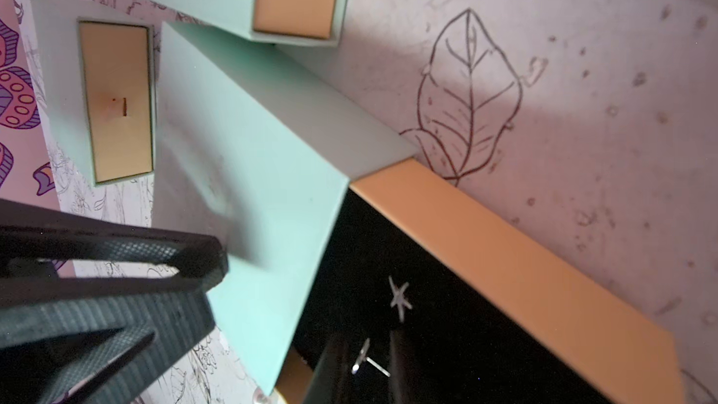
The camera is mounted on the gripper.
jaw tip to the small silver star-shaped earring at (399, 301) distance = 0.7 in
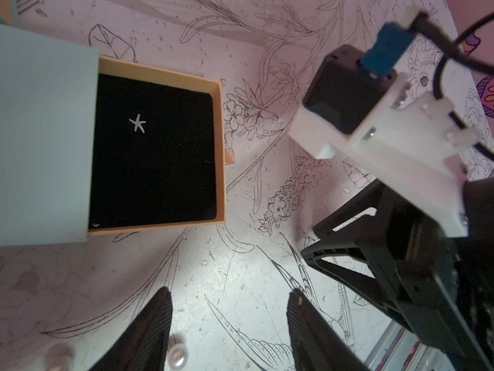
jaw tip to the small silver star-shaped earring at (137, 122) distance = 4.2 in
